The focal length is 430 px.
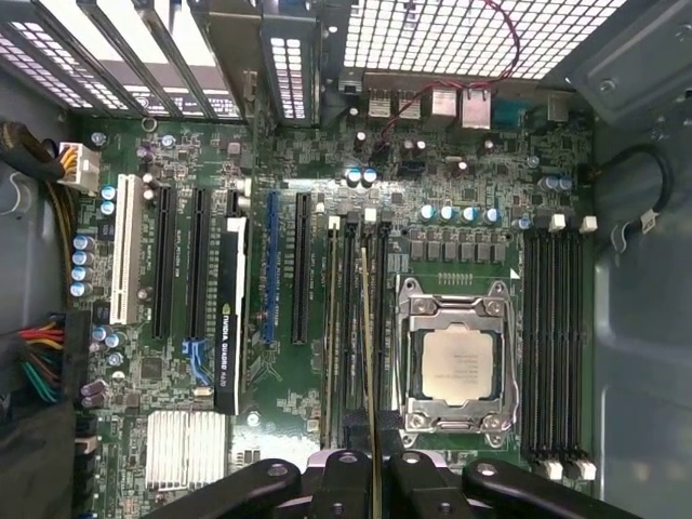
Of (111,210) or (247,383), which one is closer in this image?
(247,383)

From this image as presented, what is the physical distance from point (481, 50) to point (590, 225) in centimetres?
12.4

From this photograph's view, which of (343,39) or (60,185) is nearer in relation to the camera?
(343,39)

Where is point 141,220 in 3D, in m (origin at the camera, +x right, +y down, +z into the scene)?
(-0.122, -0.027, 0.253)

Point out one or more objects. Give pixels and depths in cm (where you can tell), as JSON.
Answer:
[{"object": "graphics card", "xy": [229, 314], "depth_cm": 19.0}, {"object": "CPU socket", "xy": [454, 362], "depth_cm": 25.7}, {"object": "ram", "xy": [368, 358]}]

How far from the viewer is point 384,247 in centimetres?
26.2

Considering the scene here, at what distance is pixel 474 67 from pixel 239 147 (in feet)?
0.47

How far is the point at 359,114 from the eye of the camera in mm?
265

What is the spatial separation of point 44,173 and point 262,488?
19.5cm

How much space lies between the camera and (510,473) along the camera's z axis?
0.11m

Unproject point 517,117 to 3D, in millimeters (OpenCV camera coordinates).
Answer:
(110, -94, 271)

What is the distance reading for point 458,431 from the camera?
26.0 centimetres

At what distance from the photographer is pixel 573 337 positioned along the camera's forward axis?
0.27 metres

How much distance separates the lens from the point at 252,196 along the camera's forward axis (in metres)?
0.19

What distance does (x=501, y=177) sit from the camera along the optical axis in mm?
273

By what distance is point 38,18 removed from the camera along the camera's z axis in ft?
0.54

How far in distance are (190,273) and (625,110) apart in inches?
9.93

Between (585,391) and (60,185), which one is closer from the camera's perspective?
(60,185)
